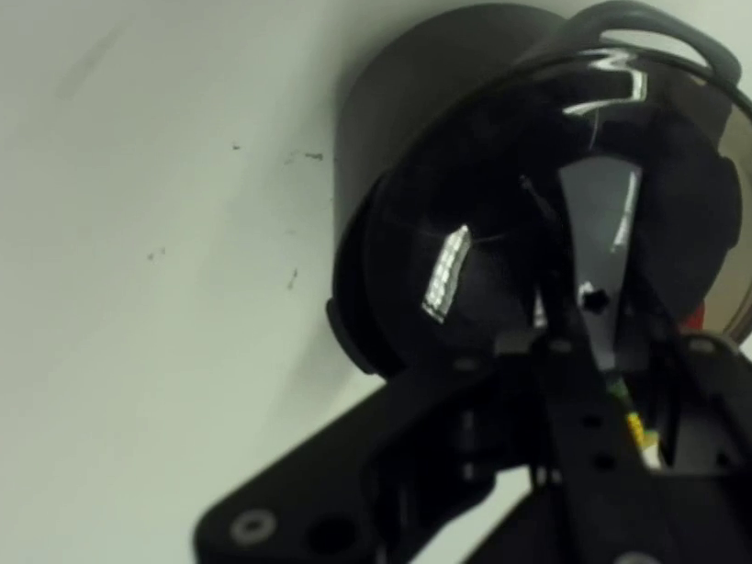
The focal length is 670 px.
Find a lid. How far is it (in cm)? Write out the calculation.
Location: (588, 193)
Edge pixels: (540, 61), (602, 365)
Size in the image = √((602 − 540)² + (365 − 61)²) = 310 px
Real size ≈ 7.1 cm
Distance from the camera = focal length × real size / size in the image = 670 × 7.1 / 310 = 15.3 cm
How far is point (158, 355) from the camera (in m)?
0.291
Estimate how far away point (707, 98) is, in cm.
15.9
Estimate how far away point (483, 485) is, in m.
0.124
